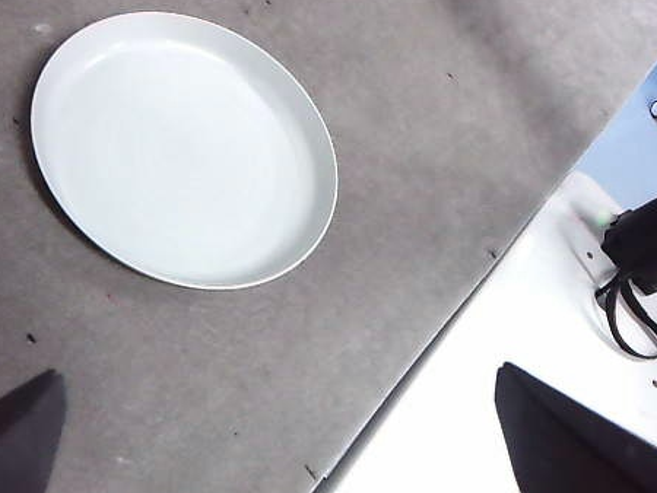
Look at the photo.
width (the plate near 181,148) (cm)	19
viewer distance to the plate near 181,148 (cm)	40
